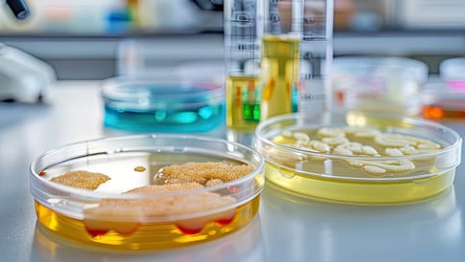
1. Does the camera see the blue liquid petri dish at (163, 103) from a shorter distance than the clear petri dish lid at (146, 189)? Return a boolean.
false
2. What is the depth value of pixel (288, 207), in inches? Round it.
17 in
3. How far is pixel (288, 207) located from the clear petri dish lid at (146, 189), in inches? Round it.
3 in
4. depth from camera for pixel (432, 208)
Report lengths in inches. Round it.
17 in
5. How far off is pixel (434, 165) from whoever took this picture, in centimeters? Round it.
44 cm
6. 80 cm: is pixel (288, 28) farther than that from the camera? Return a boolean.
false
